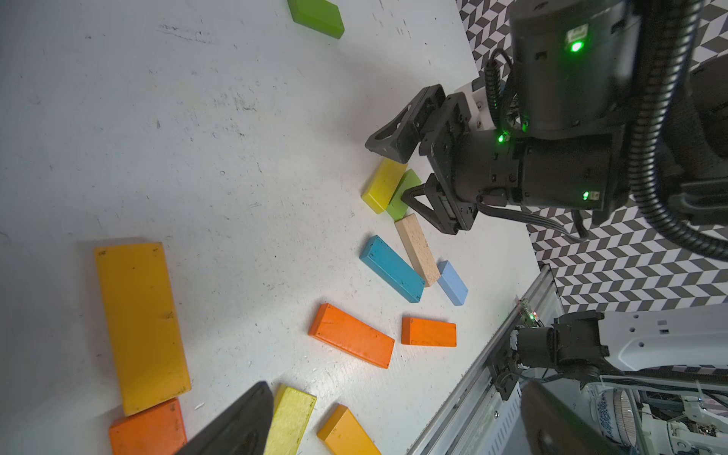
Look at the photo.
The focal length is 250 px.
Between the dark green block @ column 317, row 14 and the yellow block @ column 142, row 323, my fingertips are closest to the yellow block.
The Euclidean distance from the gripper fingertips to the orange plank @ column 337, row 327 is 15 cm.
